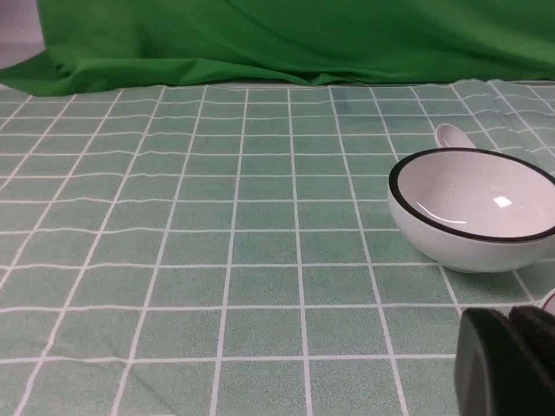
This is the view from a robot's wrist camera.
If you stretched a string from point (182, 260) straight to point (529, 58), how long would it be (cm)? Answer: ~49.1 centimeters
Need depth of point (514, 77) from the camera. Use cm. Answer: ~62.5 centimeters
Which is further into the scene, point (89, 358) or point (529, 58)? Answer: point (529, 58)
Range to point (187, 112) (cm)? Answer: ~55.3 centimeters
